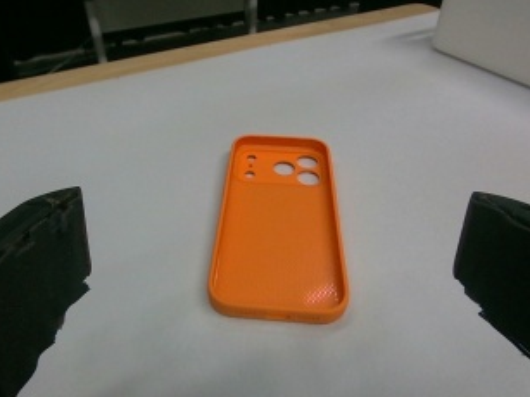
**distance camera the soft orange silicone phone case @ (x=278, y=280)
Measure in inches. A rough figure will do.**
The soft orange silicone phone case @ (x=278, y=280) is at a depth of 8 in.

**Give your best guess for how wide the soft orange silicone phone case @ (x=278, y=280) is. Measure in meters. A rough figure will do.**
Width-wise, the soft orange silicone phone case @ (x=278, y=280) comes in at 0.08 m.

